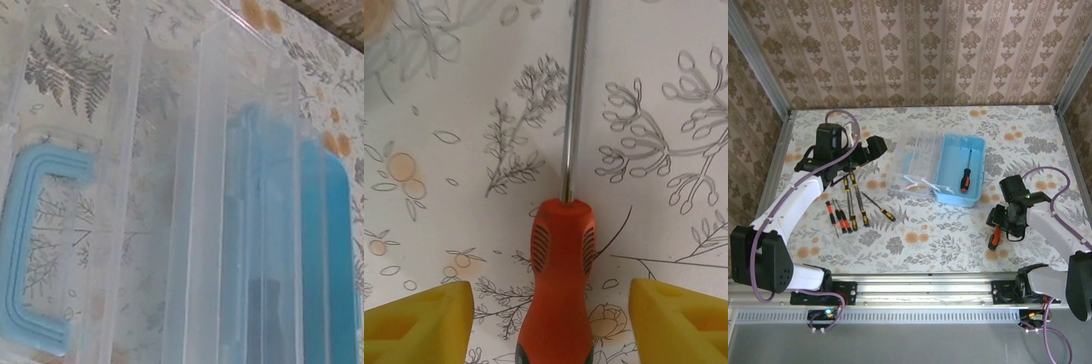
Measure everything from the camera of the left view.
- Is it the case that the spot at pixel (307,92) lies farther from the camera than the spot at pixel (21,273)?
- Yep
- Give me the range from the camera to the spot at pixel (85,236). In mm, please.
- About 335 millimeters
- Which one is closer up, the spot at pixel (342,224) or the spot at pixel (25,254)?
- The spot at pixel (25,254)
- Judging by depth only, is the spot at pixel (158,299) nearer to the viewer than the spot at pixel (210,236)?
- Nope
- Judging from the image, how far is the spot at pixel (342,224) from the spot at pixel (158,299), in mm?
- About 186 millimeters
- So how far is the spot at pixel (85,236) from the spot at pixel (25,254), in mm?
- About 48 millimeters
